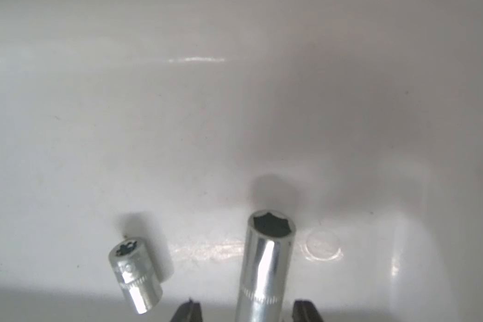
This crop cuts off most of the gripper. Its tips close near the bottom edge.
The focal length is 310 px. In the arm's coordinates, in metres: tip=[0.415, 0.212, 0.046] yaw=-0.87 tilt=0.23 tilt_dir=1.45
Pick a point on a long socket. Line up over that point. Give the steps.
Long socket: at (262, 283)
Going straight down, the gripper lands at: (255, 287)
Gap right in the picture ~ 0.002 m
Gap up in the picture ~ 0.002 m
Picture right, in the arm's axes = (cos(yaw), sin(yaw)) = (cos(-0.87), sin(-0.87)) = (0.645, -0.764)
Picture up, in the arm's axes = (-sin(yaw), cos(yaw)) = (0.764, 0.645)
Move = gap right * picture right + gap up * picture up = 0.002 * (0.645, -0.764) + 0.002 * (0.764, 0.645) = (0.003, 0.000) m
New position = tip + move = (0.415, 0.212) + (0.003, 0.000) = (0.418, 0.212) m
Distance to move = sqrt(0.003**2 + 0.000**2) = 0.003 m
Lined up to begin with (within 0.02 m)? 0.003 < 0.02, so yes
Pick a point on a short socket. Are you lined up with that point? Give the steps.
Short socket: at (134, 277)
Going straight down, the gripper lands at: (255, 287)
Gap right in the picture ~ -0.051 m
Gap up in the picture ~ -0.009 m, after correcting for the viewing angle (in raw pixels, the point is above the landing spot)
Picture right, in the arm's axes = (cos(yaw), sin(yaw)) = (cos(-0.87), sin(-0.87)) = (0.645, -0.764)
Picture up, in the arm's axes = (-sin(yaw), cos(yaw)) = (0.764, 0.645)
Move = gap right * picture right + gap up * picture up = -0.051 * (0.645, -0.764) + (-0.009) * (0.764, 0.645) = (-0.040, 0.033) m
New position = tip + move = (0.415, 0.212) + (-0.040, 0.033) = (0.375, 0.245) m
Distance to move = sqrt((-0.040)**2 + 0.033**2) = 0.052 m
Lined up (within 0.02 m)? 0.052 >= 0.02, so no
